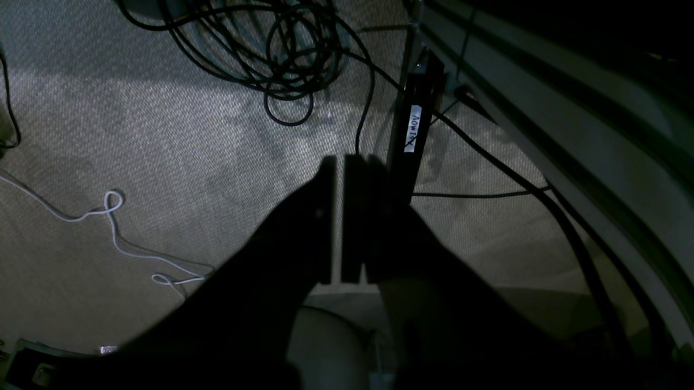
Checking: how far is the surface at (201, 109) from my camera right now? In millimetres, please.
The depth is 403 millimetres.
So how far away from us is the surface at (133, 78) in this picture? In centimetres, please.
The surface at (133, 78) sits about 38.1 centimetres away.
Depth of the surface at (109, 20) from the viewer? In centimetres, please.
Looks like 34.2 centimetres.
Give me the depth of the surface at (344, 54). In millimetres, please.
It's roughly 369 millimetres from the lens.
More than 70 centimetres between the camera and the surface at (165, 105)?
No.
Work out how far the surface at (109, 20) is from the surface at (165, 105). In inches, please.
approx 4.2 inches
